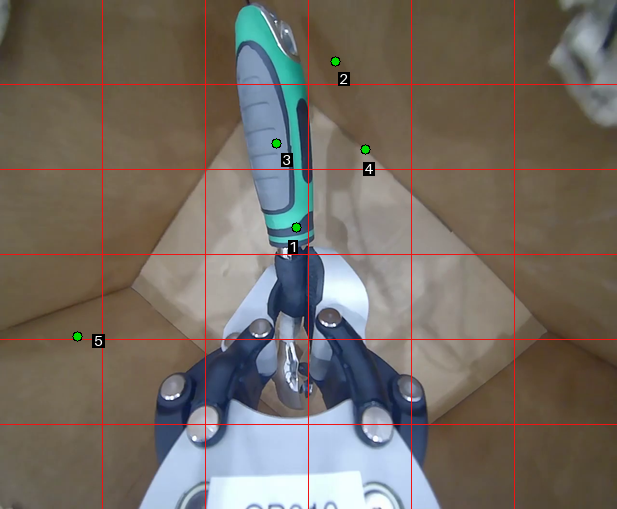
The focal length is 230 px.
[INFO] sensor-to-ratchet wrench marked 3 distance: 3 inches
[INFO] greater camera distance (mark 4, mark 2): Mark 4
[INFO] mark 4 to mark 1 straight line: 4 inches
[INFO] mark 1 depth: 4 inches
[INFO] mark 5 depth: 6 inches
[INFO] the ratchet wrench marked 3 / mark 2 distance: 2 inches
